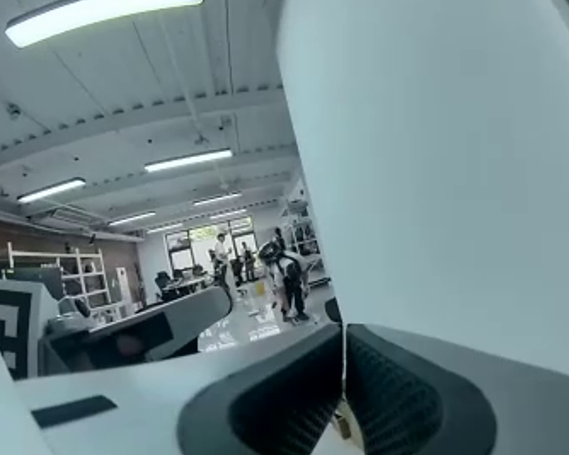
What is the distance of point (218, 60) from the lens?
7.554 ft

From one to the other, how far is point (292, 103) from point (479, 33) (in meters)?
1.313

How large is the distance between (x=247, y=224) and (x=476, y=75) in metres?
5.335

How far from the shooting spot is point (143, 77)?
230.2 cm

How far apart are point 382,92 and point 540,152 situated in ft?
1.476

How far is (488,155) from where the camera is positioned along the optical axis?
0.338 m

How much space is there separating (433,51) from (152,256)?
21.819ft

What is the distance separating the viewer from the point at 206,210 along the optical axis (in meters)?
5.477

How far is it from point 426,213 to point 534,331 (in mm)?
342

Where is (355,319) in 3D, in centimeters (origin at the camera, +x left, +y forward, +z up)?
(-35.1, 129.5, -48.8)

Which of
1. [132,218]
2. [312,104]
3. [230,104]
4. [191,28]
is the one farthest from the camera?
[132,218]

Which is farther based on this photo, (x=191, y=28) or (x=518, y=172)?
(x=191, y=28)

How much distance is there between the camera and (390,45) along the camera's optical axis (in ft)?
1.628

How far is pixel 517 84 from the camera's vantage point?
24.3 centimetres

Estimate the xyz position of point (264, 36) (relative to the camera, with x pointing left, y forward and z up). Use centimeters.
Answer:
(26.6, 206.1, 175.6)

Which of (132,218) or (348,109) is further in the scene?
(132,218)

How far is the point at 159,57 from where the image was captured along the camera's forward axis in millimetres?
2072

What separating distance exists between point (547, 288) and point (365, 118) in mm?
647

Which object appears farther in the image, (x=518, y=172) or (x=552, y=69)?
(x=518, y=172)

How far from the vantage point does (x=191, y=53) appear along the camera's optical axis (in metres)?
2.133

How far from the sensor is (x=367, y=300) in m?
1.072

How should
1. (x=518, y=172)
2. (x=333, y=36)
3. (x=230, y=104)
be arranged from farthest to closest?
(x=230, y=104), (x=333, y=36), (x=518, y=172)

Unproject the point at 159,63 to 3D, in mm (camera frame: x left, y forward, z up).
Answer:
(1279, 2163, 1497)
